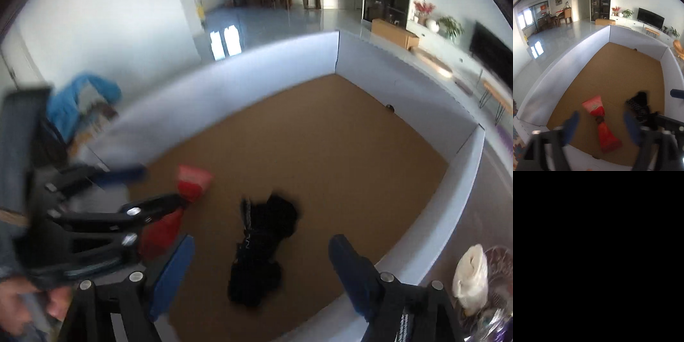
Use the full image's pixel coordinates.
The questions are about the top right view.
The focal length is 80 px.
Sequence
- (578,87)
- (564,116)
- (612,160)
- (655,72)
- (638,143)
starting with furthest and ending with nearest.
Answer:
(655,72) → (578,87) → (564,116) → (612,160) → (638,143)

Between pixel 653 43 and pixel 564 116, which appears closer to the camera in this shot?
pixel 564 116

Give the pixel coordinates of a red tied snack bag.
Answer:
[602,123]

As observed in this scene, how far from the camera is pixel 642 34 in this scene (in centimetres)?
25.9

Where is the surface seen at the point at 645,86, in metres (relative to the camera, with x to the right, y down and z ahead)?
(0.159, 0.001, 0.241)

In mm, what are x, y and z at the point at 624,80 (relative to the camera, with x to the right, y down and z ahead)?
(83, -17, 255)

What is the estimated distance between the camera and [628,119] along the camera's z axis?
0.095 meters

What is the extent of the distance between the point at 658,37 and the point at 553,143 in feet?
9.886

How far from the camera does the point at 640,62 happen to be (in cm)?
30.9

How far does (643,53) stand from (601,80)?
28.1cm

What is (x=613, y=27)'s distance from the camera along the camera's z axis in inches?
11.54

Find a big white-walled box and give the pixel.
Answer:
(581, 43)

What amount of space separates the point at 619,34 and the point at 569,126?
38.4cm

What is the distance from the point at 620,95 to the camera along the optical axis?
0.226 meters

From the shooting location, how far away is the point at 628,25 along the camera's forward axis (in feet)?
6.633

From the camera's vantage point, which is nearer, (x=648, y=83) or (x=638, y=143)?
(x=638, y=143)

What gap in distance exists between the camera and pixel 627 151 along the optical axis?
0.138 m

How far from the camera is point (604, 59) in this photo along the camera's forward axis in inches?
12.35

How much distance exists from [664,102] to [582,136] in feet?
0.905
